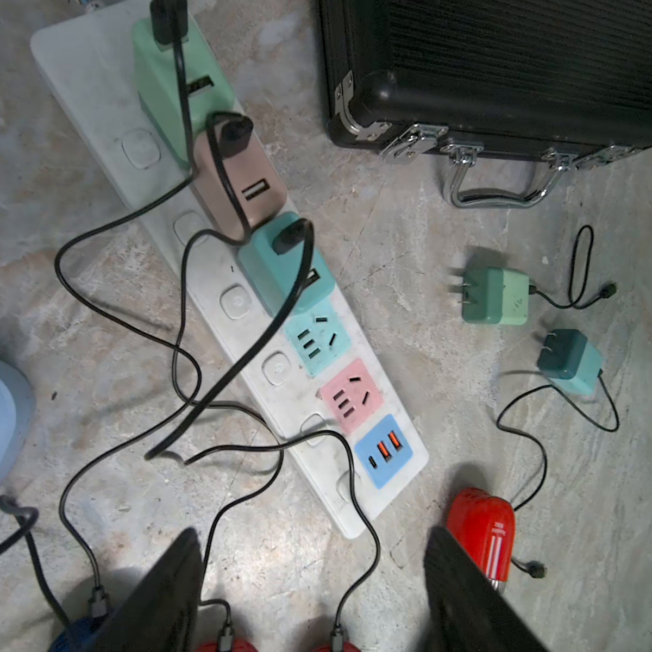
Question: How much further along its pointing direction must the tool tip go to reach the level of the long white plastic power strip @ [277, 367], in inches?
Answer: Roughly 4.5 inches ahead of the tips.

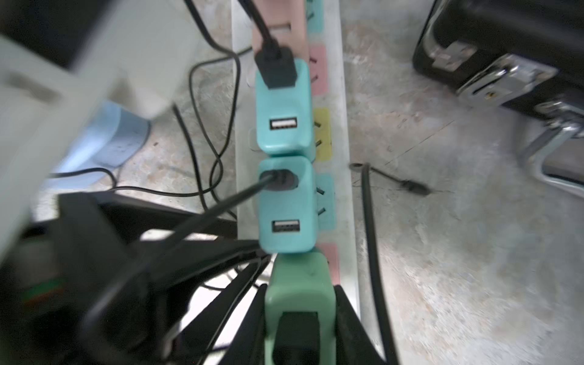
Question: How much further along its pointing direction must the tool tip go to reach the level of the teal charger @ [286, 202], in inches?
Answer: Roughly 0.6 inches ahead of the tips.

